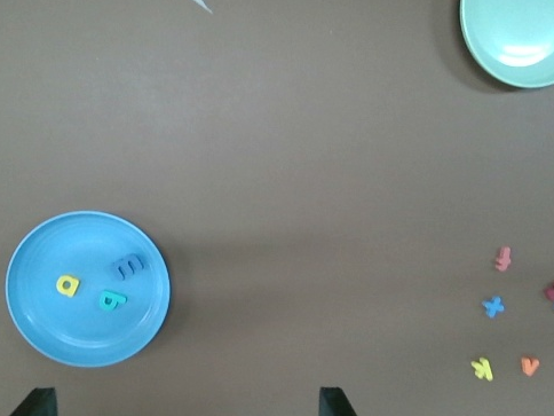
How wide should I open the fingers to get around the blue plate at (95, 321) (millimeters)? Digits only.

198

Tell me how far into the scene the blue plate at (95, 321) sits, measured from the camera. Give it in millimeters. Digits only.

572

